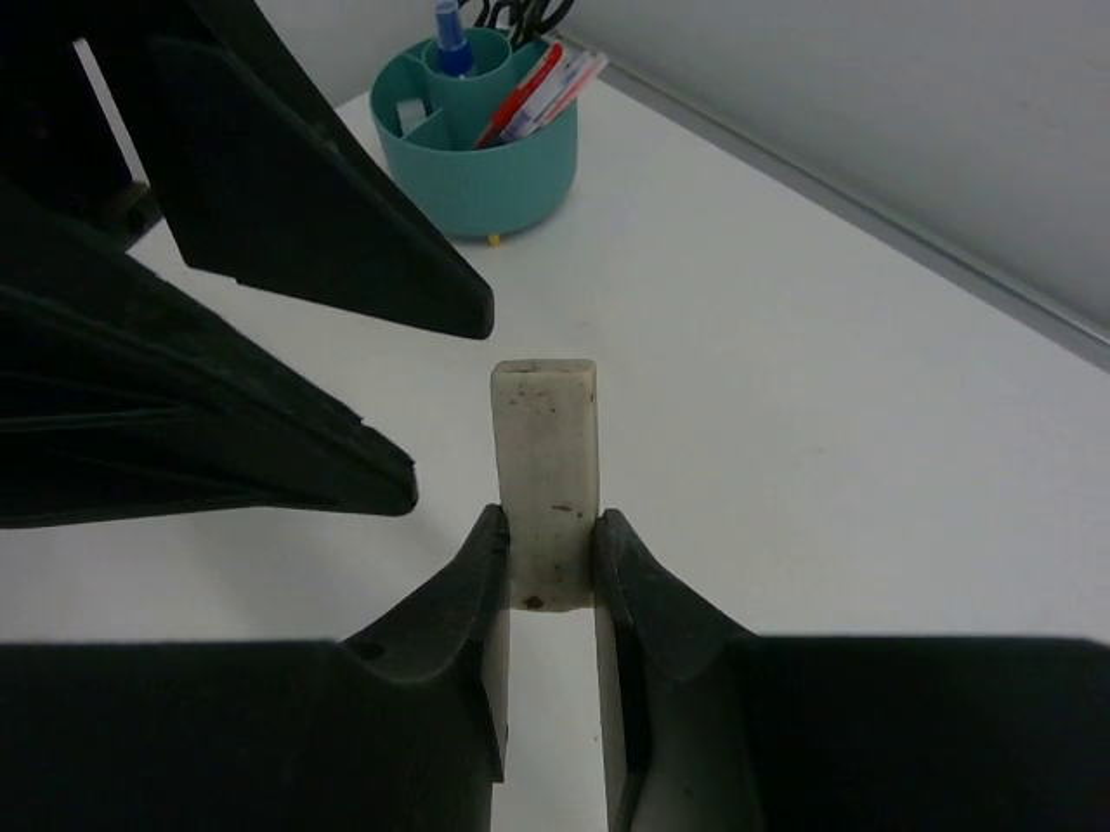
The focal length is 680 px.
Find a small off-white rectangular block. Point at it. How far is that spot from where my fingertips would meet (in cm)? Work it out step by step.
Where the fingertips would meet: pixel (554, 528), depth ≈ 14.9 cm
Small off-white rectangular block: pixel (545, 399), depth ≈ 13.1 cm
Forward = object depth − fingertip depth = 13.1 − 14.9 = -1.8 cm
Right of the fingertips ≈ -0.1 cm
Down from the fingertips ≈ -2.7 cm
Straight-line distance = √(forward² + right² + down²) = √((-1.8)² + (-0.1)² + (-2.7)²) = 3.2 cm
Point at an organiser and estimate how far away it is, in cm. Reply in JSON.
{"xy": [491, 191], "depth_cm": 47.5}
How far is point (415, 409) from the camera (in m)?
0.452
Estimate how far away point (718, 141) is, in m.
0.611
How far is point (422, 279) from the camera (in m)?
0.143
